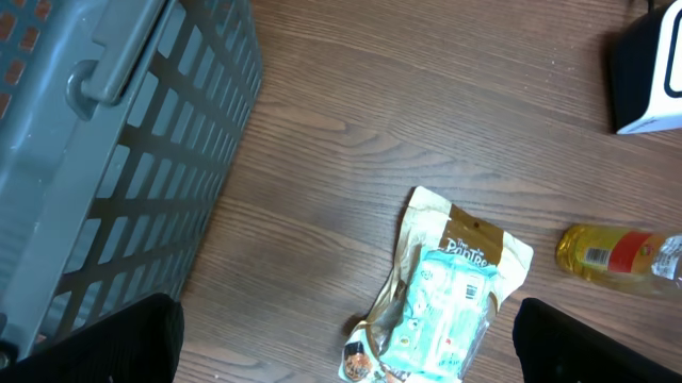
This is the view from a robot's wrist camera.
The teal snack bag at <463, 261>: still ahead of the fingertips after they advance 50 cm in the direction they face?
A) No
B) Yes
A
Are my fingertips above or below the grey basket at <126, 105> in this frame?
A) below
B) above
A
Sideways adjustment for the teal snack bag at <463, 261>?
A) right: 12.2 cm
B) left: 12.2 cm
A
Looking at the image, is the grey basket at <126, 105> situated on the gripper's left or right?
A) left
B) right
A
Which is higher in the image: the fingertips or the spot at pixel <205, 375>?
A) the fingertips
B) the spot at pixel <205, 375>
A
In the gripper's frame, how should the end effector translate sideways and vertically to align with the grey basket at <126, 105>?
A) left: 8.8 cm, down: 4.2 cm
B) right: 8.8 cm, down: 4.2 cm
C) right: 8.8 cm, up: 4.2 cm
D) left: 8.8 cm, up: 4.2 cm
D
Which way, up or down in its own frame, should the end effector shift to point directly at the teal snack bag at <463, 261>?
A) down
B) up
A
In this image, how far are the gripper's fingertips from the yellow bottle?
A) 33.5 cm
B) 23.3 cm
A
